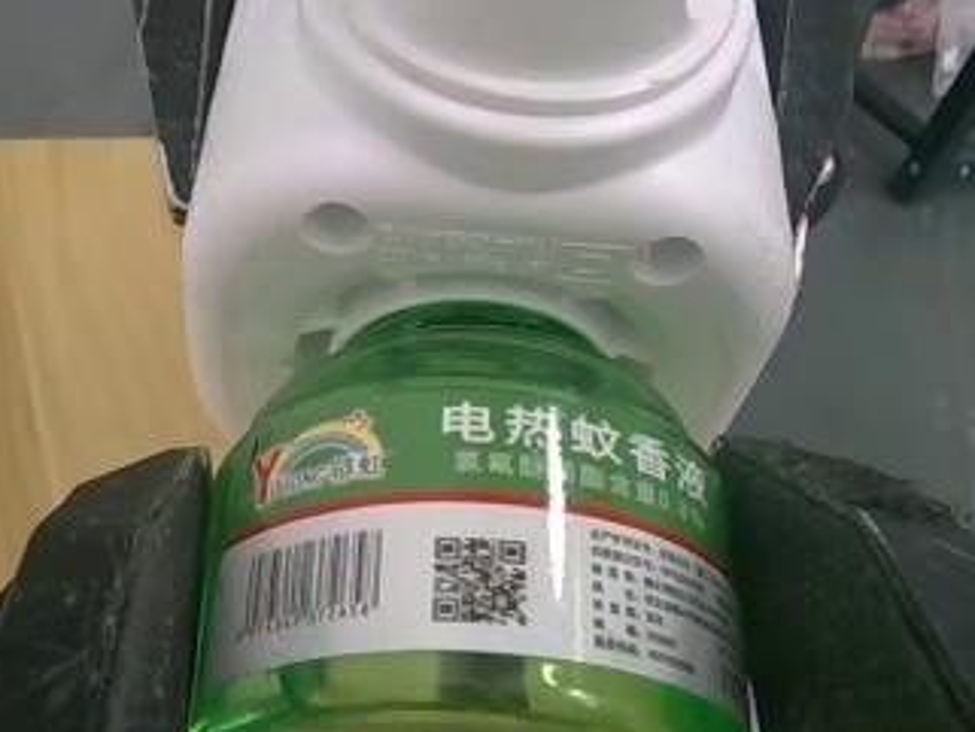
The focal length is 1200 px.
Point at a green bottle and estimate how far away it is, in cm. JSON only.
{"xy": [472, 627], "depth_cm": 7.4}
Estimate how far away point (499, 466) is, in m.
0.080
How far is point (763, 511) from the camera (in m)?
0.081
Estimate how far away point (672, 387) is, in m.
0.101
